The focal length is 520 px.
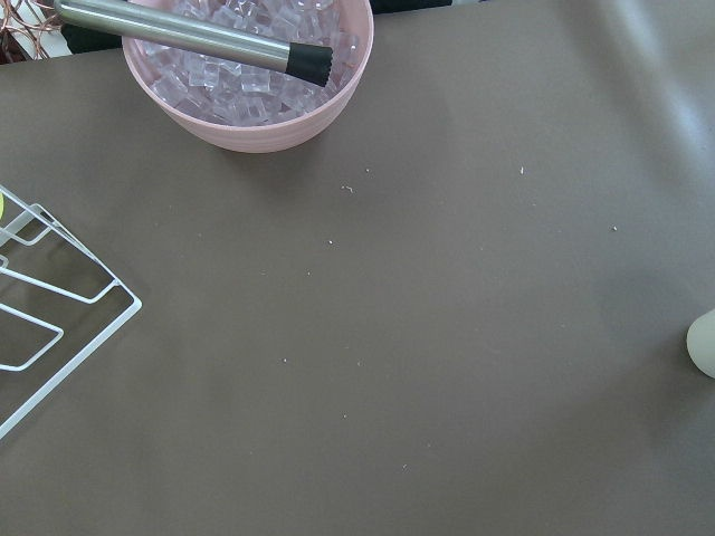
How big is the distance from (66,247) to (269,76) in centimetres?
22.9

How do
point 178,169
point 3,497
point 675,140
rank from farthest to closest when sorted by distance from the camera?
point 675,140, point 178,169, point 3,497

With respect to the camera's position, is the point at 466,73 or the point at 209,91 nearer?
the point at 209,91

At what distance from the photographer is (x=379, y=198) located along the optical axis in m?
0.478

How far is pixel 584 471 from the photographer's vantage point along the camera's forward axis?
0.413 m

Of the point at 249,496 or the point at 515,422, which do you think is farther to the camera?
the point at 515,422

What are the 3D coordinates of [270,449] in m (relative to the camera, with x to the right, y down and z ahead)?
(-0.068, 0.140, 0.407)

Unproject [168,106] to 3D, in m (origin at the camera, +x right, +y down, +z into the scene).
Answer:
(-0.141, -0.122, 0.385)

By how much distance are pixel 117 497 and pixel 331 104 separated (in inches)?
13.32

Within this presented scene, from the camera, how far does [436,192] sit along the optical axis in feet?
1.584

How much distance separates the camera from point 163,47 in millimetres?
429

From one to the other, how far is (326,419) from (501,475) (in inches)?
5.68

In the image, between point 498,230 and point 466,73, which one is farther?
point 466,73

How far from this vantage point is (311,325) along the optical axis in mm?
438

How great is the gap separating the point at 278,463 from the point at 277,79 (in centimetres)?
31.7

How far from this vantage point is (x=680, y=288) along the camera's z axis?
466 millimetres

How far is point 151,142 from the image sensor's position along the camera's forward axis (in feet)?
1.584

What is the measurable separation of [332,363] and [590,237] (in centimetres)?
26.2

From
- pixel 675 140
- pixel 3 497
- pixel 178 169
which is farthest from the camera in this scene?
pixel 675 140

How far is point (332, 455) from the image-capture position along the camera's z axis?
0.408 meters

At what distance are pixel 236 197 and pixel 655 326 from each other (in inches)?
15.28

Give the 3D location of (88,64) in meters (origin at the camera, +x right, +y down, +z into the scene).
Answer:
(-0.263, -0.202, 0.506)

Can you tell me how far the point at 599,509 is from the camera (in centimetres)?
40.5
